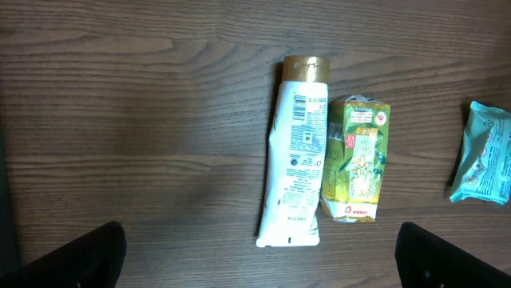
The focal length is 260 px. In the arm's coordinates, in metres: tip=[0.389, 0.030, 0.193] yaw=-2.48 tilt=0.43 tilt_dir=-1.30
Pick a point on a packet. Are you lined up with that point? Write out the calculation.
Packet: at (355, 159)
Going straight down, the gripper lands at: (224, 165)
Error right in the picture: about 0.128 m
Error up in the picture: about 0.010 m
Picture right, in the arm's axes = (cos(yaw), sin(yaw)) = (cos(-2.48), sin(-2.48)) = (-0.789, -0.614)
Picture up, in the arm's axes = (-sin(yaw), cos(yaw)) = (0.614, -0.789)
Move = error right * picture right + error up * picture up = 0.128 * (-0.789, -0.614) + 0.010 * (0.614, -0.789) = (-0.095, -0.086) m
Goal = tip + move = (0.389, 0.030) + (-0.095, -0.086) = (0.294, -0.056) m
Length of the move = sqrt((-0.095)^2 + (-0.086)^2) = 0.128 m
Lined up (within 0.02 m)? 0.128 >= 0.02, so no
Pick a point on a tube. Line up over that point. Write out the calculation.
Tube: at (297, 147)
Going straight down, the gripper lands at: (224, 165)
Error right in the picture: about 0.074 m
Error up in the picture: about 0.021 m
Picture right, in the arm's axes = (cos(yaw), sin(yaw)) = (cos(-2.48), sin(-2.48)) = (-0.789, -0.614)
Picture up, in the arm's axes = (-sin(yaw), cos(yaw)) = (0.614, -0.789)
Move = error right * picture right + error up * picture up = 0.074 * (-0.789, -0.614) + 0.021 * (0.614, -0.789) = (-0.045, -0.062) m
Goal = tip + move = (0.389, 0.030) + (-0.045, -0.062) = (0.344, -0.032) m
Length of the move = sqrt((-0.045)^2 + (-0.062)^2) = 0.077 m
Lined up before the move (within 0.02 m)? 0.077 >= 0.02, so no
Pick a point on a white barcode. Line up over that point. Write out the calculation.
White barcode: at (299, 105)
Going straight down, the gripper lands at: (224, 165)
Error right in the picture: about 0.071 m
Error up in the picture: about 0.064 m
Picture right, in the arm's axes = (cos(yaw), sin(yaw)) = (cos(-2.48), sin(-2.48)) = (-0.789, -0.614)
Picture up, in the arm's axes = (-sin(yaw), cos(yaw)) = (0.614, -0.789)
Move = error right * picture right + error up * picture up = 0.071 * (-0.789, -0.614) + 0.064 * (0.614, -0.789) = (-0.017, -0.094) m
Goal = tip + move = (0.389, 0.030) + (-0.017, -0.094) = (0.372, -0.064) m
Length of the move = sqrt((-0.017)^2 + (-0.094)^2) = 0.096 m
Lined up before the move (within 0.02 m)? 0.096 >= 0.02, so no
